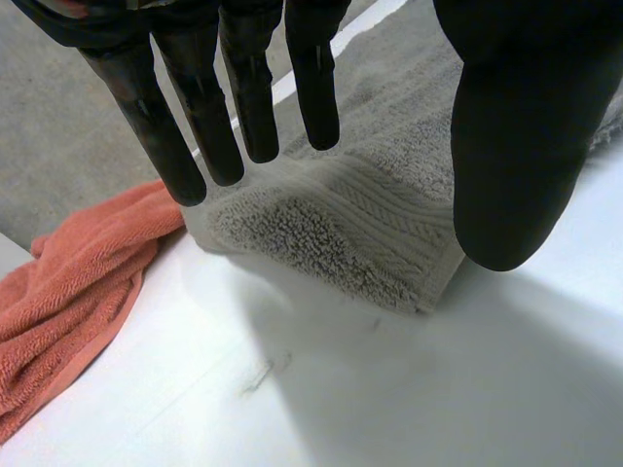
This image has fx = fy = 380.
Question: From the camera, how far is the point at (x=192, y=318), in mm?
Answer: 228 millimetres

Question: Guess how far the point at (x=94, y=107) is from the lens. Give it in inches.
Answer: 23.2 inches

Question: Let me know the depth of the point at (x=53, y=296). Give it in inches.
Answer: 10.9 inches

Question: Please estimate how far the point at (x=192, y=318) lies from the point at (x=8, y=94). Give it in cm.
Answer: 54.6 centimetres

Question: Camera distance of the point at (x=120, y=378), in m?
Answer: 0.225 metres

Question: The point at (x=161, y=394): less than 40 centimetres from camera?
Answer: yep

